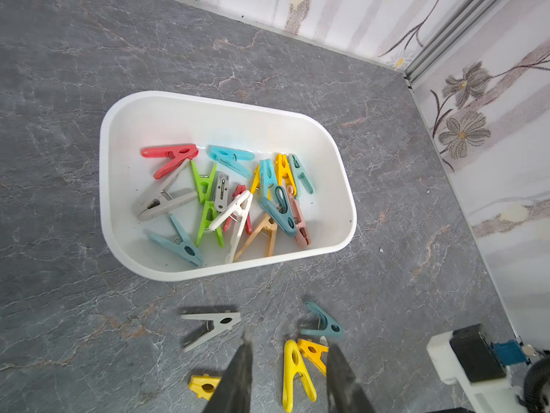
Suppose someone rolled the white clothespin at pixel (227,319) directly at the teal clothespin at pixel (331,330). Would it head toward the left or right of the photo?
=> Right.
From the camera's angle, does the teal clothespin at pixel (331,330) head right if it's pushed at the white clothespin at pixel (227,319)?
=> No.
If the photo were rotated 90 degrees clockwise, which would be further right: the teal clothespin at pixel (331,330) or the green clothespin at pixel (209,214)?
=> The green clothespin.
